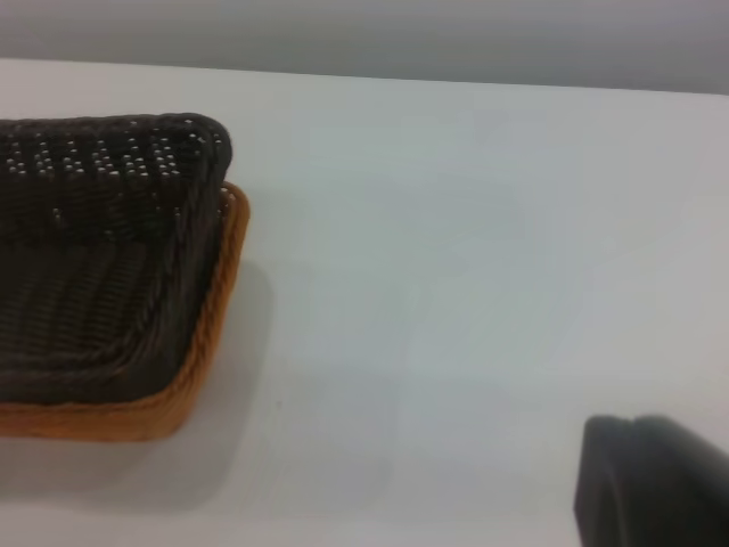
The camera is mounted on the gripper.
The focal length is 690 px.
[request] Can you see whether the table at (x=478, y=251) or the spot at pixel (x=37, y=479) is farther from the camera? If it isn't there, say 'skip'.
[reply] The table at (x=478, y=251).
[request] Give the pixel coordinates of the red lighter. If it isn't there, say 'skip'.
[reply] skip
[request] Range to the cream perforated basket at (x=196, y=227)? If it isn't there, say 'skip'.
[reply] skip
[request] How far does the camera sit from the spot at pixel (x=345, y=64)?
[reply] ~29.4 inches.
